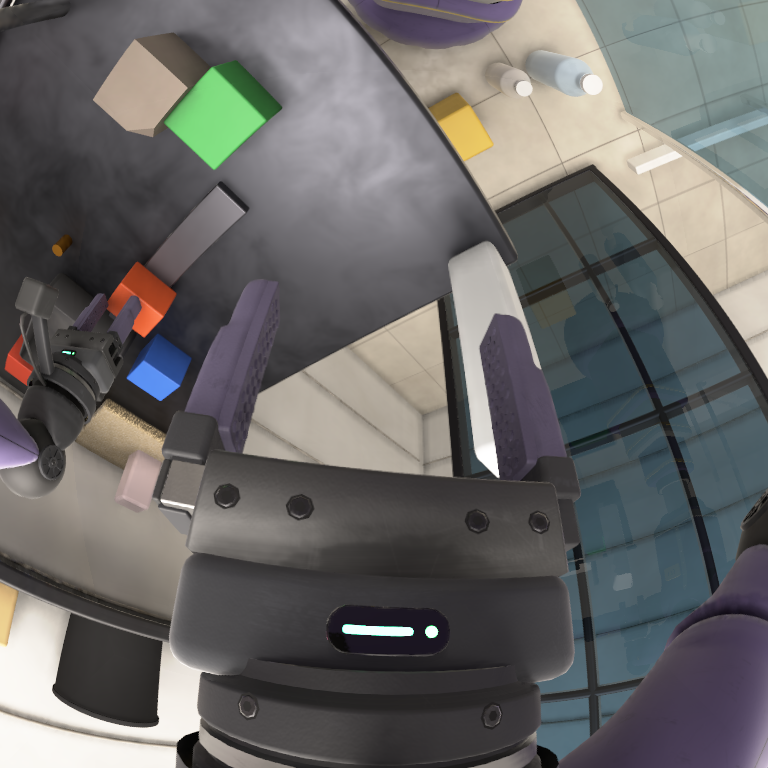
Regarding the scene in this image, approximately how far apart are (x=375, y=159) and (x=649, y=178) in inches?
50.53

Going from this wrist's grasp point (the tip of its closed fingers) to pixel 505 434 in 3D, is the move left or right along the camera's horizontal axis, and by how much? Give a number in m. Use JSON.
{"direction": "right", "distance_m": 0.033}

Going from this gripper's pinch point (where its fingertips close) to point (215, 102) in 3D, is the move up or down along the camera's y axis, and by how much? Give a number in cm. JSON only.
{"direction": "up", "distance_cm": 17.6}

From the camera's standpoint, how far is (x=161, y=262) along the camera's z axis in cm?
36.5

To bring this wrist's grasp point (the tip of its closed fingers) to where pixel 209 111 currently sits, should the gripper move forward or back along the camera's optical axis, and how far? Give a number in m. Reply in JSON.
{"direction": "forward", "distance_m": 0.092}

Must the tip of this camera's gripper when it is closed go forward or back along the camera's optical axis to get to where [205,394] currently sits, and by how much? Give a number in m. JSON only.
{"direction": "back", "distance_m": 0.041}

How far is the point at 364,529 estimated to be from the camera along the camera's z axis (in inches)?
2.52

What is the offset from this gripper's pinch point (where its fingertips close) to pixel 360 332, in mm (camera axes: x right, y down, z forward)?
(-28, -37, 330)

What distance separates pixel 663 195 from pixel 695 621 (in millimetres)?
1517

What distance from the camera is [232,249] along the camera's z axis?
0.370 m

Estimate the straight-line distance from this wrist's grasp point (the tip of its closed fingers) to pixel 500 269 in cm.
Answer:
23.1

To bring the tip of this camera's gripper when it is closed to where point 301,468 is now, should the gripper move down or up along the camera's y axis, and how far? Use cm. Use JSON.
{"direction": "down", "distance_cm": 3.8}

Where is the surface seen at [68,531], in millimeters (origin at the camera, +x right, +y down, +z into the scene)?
(-623, 291, 579)

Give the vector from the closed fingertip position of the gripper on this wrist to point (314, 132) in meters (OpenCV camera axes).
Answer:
(-0.058, -0.184, 0.153)

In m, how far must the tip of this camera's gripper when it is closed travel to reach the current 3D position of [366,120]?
0.239

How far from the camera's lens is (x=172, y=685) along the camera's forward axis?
1.972ft

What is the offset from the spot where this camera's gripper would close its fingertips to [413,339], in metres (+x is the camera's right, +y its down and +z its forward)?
(0.125, -0.167, 1.562)

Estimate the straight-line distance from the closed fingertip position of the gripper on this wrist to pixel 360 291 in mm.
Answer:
295

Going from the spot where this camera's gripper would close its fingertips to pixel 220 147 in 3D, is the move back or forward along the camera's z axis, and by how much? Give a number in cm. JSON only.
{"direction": "forward", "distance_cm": 11.5}

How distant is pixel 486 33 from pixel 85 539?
1410mm
